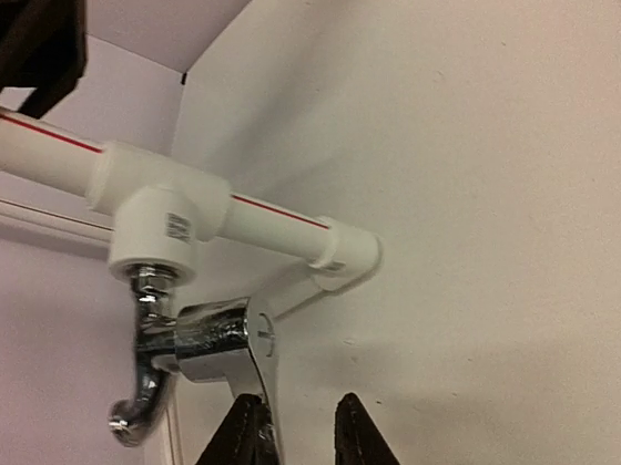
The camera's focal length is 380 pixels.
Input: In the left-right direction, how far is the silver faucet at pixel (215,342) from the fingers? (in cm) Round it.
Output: Approximately 3 centimeters left.
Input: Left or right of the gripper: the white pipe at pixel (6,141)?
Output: Going by the photo, left.
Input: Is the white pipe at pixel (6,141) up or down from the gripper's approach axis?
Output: Shift up.
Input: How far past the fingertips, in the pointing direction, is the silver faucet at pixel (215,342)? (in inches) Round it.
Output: 1 inch more.
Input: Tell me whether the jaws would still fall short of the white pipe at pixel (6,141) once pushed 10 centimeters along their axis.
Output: Nope.
